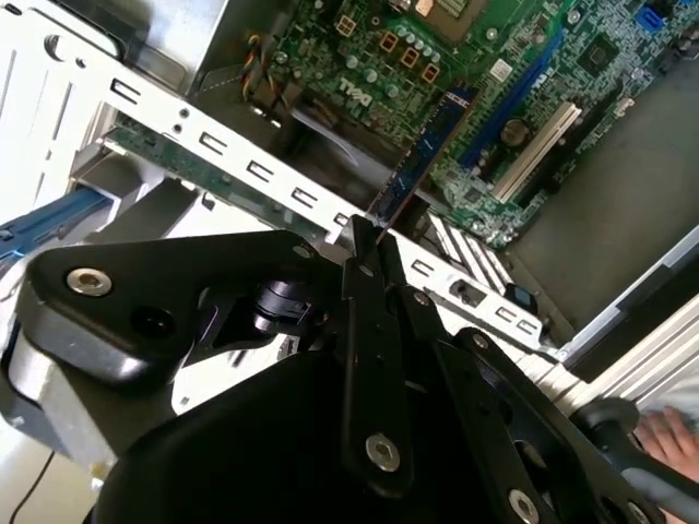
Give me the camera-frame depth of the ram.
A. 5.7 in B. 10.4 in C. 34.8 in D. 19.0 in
A. 5.7 in
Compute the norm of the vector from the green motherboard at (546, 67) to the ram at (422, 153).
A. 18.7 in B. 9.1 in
B. 9.1 in
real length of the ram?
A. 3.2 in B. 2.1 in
B. 2.1 in
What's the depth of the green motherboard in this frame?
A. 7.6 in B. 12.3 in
B. 12.3 in
